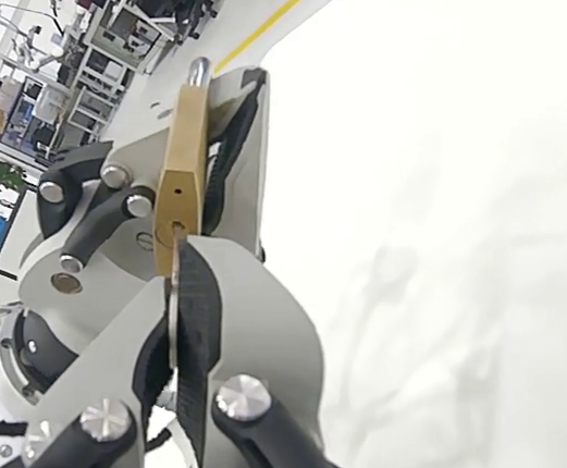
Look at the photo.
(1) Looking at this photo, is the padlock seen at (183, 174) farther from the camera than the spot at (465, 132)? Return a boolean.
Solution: False
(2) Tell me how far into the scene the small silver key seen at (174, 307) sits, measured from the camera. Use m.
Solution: About 0.119 metres.
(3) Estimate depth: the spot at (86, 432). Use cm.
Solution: About 7.6 centimetres.
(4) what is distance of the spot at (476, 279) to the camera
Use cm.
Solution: About 28.4 centimetres.
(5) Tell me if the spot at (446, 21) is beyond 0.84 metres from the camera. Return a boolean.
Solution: False
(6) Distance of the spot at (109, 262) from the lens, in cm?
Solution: About 19.9 centimetres.
